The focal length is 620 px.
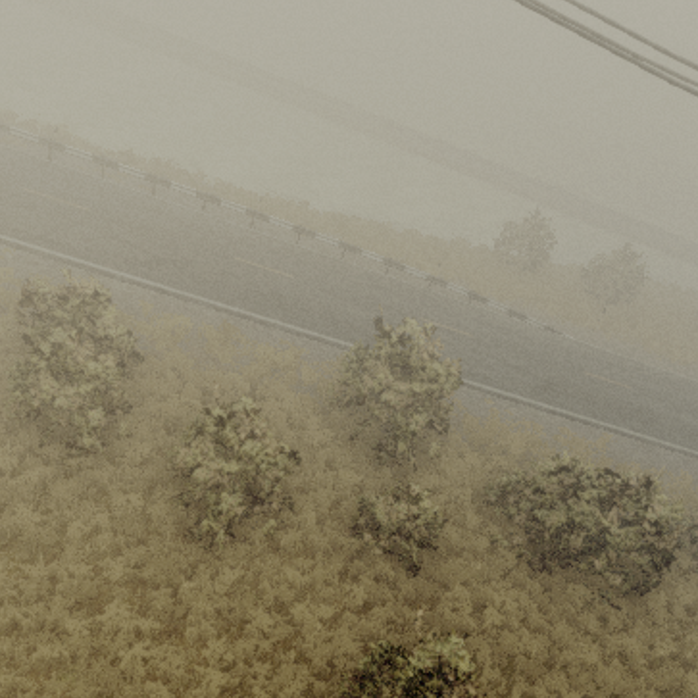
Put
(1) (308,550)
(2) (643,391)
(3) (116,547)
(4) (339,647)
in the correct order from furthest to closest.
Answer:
(2) (643,391) → (1) (308,550) → (3) (116,547) → (4) (339,647)

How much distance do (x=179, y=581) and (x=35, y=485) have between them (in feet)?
12.4

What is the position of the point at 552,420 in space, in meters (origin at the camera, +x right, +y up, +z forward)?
(7.44, -2.62, 21.59)

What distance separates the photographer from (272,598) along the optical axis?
1178cm

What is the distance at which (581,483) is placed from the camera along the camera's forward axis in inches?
582

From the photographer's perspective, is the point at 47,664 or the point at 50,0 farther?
the point at 50,0

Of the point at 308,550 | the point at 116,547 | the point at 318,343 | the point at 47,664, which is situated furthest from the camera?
the point at 318,343

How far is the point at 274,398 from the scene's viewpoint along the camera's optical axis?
677 inches

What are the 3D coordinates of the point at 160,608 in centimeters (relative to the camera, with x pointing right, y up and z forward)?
(-342, -478, 1104)

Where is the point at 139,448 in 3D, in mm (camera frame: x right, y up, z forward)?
(-4668, -2352, 14289)

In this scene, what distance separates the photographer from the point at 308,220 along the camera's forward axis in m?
31.6

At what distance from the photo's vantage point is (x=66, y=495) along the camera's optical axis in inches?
495

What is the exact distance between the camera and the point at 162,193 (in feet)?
93.8

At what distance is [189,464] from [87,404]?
110 inches

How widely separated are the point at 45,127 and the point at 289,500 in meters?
23.6

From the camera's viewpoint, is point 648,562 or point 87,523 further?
point 648,562

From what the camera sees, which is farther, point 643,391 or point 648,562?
point 643,391

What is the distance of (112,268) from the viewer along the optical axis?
2136cm

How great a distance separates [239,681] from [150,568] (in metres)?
2.72
